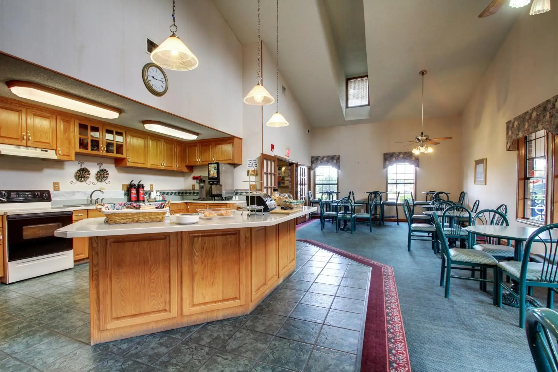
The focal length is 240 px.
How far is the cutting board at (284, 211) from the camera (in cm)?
263.7
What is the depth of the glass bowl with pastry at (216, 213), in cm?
230.7
